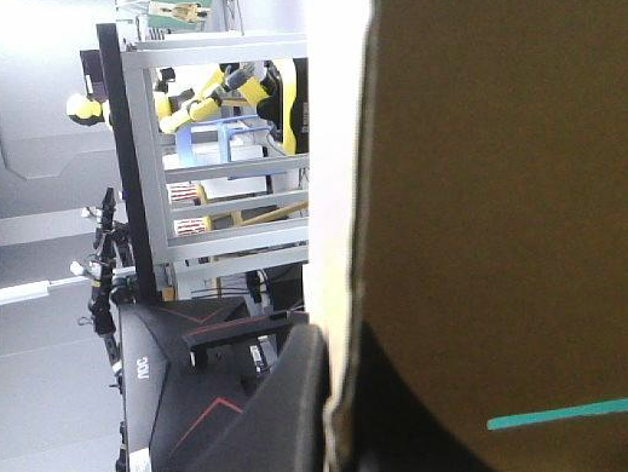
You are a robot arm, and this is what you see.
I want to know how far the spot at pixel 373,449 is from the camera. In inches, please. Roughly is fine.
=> 3 inches
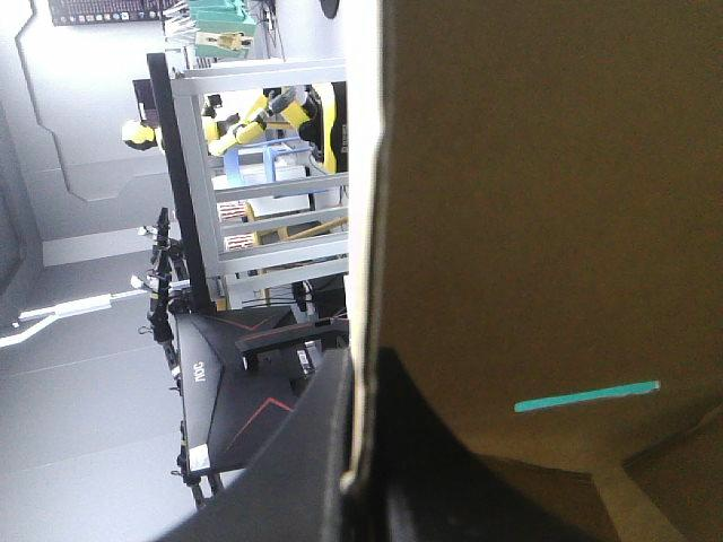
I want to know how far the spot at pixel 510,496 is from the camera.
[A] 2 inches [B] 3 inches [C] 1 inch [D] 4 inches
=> B
